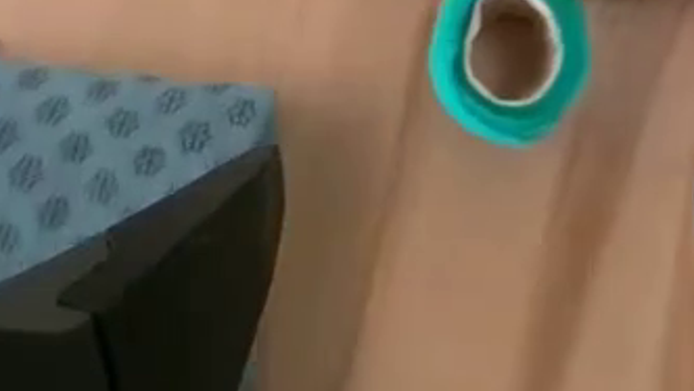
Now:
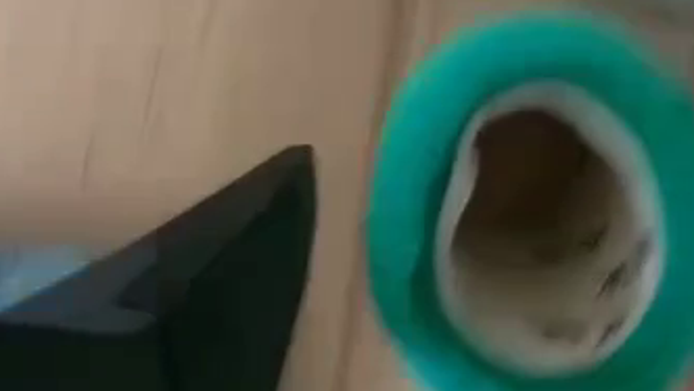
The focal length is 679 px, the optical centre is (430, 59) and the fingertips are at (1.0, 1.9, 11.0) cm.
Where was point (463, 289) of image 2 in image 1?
[474, 70]
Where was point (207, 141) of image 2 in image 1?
[327, 42]
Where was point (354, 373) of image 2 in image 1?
[406, 145]
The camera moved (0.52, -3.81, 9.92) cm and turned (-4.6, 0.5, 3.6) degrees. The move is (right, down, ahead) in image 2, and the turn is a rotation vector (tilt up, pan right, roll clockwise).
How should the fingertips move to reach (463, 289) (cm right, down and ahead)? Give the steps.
Match in image 1: (474, 70)
Lens distortion: small
Without the rotation = (474, 70) rotated by (4.6, -0.5, -3.6) degrees = (467, 13)
Parallax in y = 13 - 289 = -276 px
Pixels from centre = 13 - 59 = -46 px
Depth = (focal length × move down - pixels from centre × move ahead) / parallax = (679 × (-3.81) - (-46) × 9.92) / (-276) = (-2586.99 - (-456.32)) / (-276) = -2130.67 / (-276) = 7.7 cm
Right of the camera = (x - centre x) × depth / focal length = (463 - 430) × 7.7 / 679 = 0.4 cm
Down from the camera = (y - centre y) × depth / focal length = (289 - 59) × 7.7 / 679 = 2.6 cm
Offset = (right, down, depth) - fingertips = (0.4, 2.6, 7.7) - (1.0, 1.9, 11.0) = (-0.6, 0.7, -3.3) cm
Would closing now pinch that exact spot? maybe
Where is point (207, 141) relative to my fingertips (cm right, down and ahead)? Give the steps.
Match in image 1: (327, 42)
Lens distortion: small
Without the rotation = (327, 42) rotated by (4.6, -0.5, -3.6) degrees = (318, -6)
Parallax in y = -6 - 141 = -147 px
Pixels from centre = -6 - 59 = -65 px
Depth = (focal length × move down - pixels from centre × move ahead) / parallax = (679 × (-3.81) - (-65) × 9.92) / (-147) = (-2586.99 - (-644.8)) / (-147) = -1942.19 / (-147) = 13.2 cm
Right of the camera = (x - centre x) × depth / focal length = (207 - 430) × 13.2 / 679 = -4.3 cm
Down from the camera = (y - centre y) × depth / focal length = (141 - 59) × 13.2 / 679 = 1.6 cm
Offset = (right, down, depth) - fingertips = (-4.3, 1.6, 13.2) - (1.0, 1.9, 11.0) = (-5.3, -0.3, 2.2) cm
Would closing now pinch that exact spot? no
